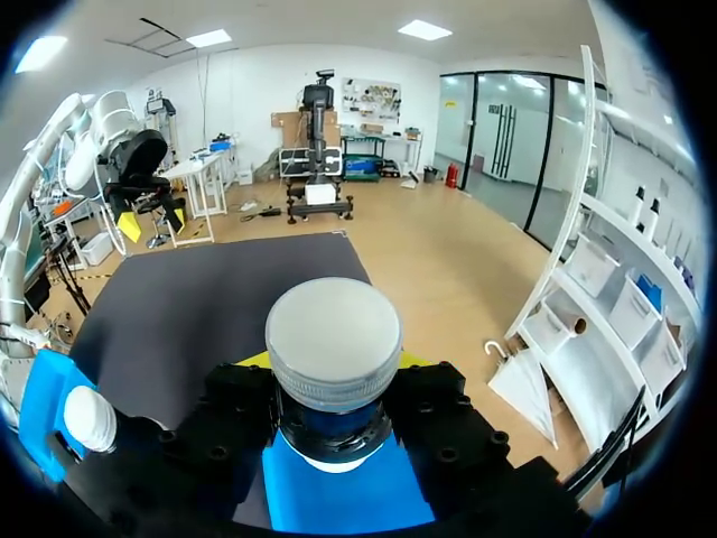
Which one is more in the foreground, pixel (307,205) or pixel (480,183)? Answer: I'd say pixel (307,205).
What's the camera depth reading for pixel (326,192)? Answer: About 2.38 meters from the camera.
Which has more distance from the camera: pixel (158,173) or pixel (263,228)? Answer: Pixel (158,173), it's more distant.
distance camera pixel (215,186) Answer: Its depth is about 2.40 meters.
